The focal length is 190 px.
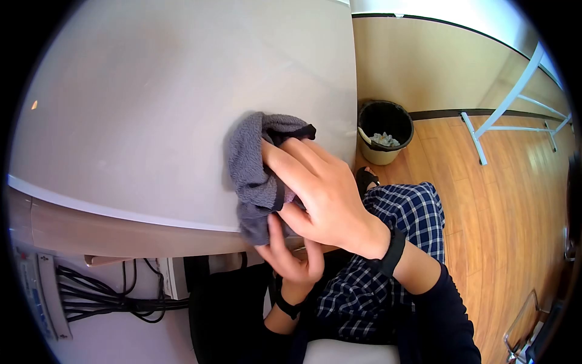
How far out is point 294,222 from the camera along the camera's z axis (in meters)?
0.17

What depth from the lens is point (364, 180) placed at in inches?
33.38

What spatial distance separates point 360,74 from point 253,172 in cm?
77.0

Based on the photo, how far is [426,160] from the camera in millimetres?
938

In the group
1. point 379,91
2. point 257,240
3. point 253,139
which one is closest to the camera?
point 253,139

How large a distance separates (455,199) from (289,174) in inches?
47.19

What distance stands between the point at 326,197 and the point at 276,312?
0.29 m

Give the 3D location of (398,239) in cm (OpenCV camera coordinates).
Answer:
(11.5, 4.7, 18.5)

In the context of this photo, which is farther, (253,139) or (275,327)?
(275,327)

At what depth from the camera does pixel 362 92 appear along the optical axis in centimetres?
72.8

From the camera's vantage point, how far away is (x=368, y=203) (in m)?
0.67

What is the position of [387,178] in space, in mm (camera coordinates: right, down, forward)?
(529, -110, 987)

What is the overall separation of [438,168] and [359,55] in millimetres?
826

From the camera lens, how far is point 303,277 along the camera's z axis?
21.3cm

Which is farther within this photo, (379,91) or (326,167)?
(379,91)

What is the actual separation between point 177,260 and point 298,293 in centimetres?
30.3

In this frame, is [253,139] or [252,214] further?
[252,214]

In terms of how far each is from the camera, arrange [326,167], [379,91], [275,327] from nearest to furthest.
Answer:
[326,167], [275,327], [379,91]

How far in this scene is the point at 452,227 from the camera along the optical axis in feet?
2.62

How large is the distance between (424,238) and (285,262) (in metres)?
0.32

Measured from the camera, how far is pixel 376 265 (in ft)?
0.62

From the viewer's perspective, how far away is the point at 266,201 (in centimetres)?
13.4

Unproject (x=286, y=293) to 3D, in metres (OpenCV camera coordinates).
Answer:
(-0.015, 0.154, 0.274)
